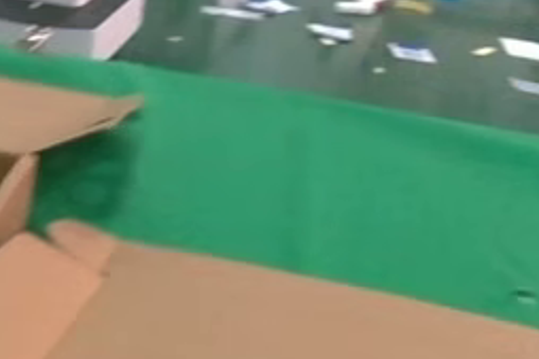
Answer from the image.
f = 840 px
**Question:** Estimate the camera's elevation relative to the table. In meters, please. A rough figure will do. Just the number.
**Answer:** 0.26

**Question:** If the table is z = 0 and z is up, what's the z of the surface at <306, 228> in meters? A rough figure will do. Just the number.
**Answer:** 0.00

